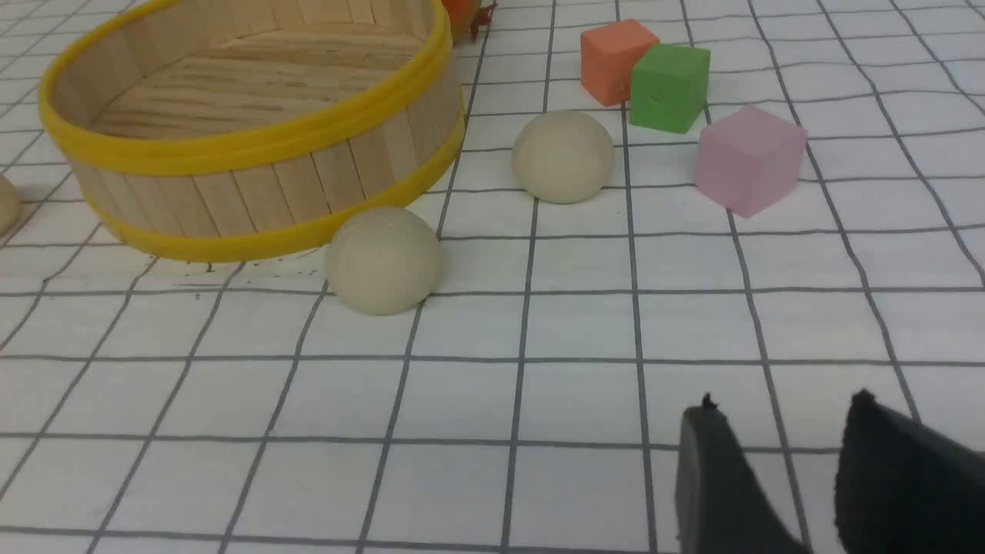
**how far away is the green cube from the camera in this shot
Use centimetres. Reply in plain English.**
Looks like 38.0 cm.

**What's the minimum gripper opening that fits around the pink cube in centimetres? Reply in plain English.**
5.1 cm

